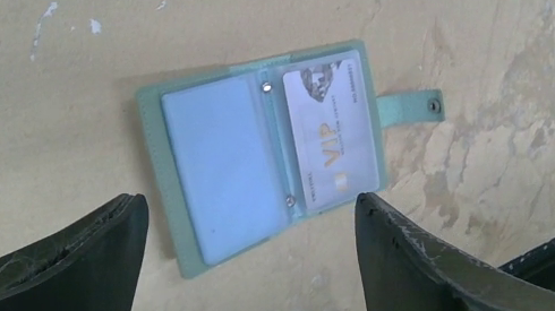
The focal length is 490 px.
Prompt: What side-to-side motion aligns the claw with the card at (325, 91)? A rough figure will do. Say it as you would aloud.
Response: four centimetres right

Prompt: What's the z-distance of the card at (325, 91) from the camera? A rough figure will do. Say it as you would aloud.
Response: thirty centimetres

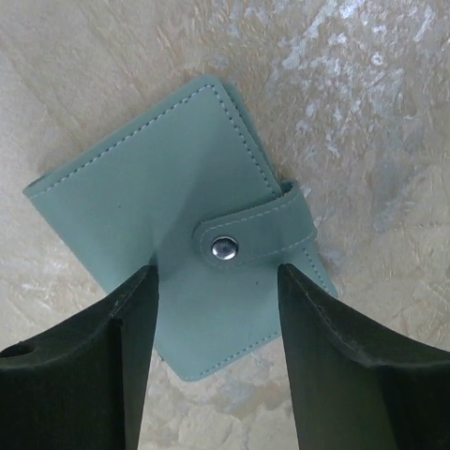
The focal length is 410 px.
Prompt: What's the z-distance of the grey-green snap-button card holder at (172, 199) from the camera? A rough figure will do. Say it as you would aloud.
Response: fourteen centimetres

